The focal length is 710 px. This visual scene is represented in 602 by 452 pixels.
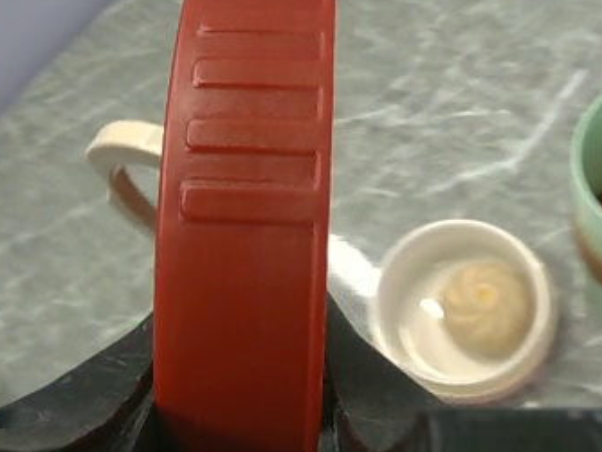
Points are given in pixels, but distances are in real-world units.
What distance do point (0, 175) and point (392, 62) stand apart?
0.413 metres

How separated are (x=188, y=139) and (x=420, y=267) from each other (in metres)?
0.424

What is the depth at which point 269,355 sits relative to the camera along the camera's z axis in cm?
8.2

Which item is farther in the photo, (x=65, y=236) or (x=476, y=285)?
(x=65, y=236)

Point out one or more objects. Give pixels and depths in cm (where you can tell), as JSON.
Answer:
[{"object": "cream loop handle", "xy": [121, 161]}, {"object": "lid", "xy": [251, 134], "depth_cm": 8.2}]

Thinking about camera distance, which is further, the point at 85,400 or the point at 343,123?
the point at 343,123

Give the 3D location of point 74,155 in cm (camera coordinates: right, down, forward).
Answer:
(-22.5, -7.0, 69.4)

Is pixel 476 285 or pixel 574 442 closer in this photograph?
pixel 574 442

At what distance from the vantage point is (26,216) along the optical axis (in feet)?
2.237

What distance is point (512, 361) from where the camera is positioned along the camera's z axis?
0.426m

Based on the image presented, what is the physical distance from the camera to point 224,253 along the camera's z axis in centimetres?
8.1

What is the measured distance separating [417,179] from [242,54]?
1.584 feet

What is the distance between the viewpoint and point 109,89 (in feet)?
2.353

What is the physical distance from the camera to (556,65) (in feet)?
1.834

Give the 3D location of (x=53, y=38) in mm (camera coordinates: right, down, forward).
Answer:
(-282, -213, 786)

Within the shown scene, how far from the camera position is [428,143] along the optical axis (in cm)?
56.8

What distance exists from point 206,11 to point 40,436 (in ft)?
0.176

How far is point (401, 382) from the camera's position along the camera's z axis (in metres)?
0.090
